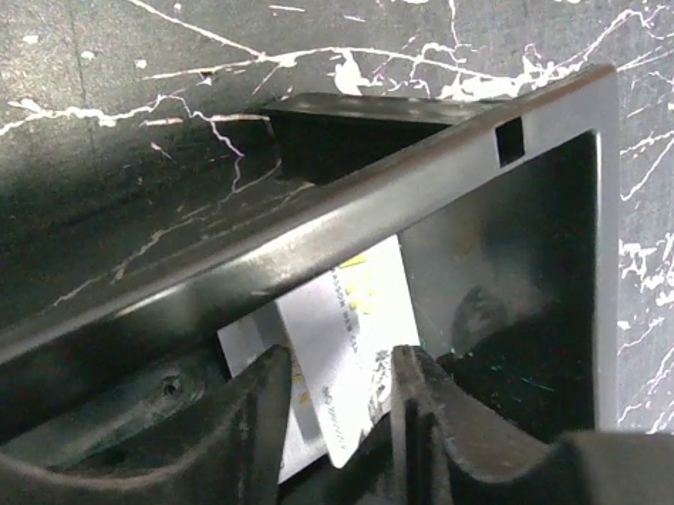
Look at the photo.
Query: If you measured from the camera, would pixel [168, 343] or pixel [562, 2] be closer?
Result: Pixel [168, 343].
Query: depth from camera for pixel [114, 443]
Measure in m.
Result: 0.145 meters.
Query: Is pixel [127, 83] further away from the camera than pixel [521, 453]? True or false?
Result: True.
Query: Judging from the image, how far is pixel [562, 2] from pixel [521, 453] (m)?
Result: 0.194 meters.
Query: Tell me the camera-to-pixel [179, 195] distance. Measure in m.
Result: 0.133 meters.
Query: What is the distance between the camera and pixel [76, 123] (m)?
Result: 0.127 meters.
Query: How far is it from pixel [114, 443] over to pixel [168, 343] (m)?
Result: 0.095 meters.
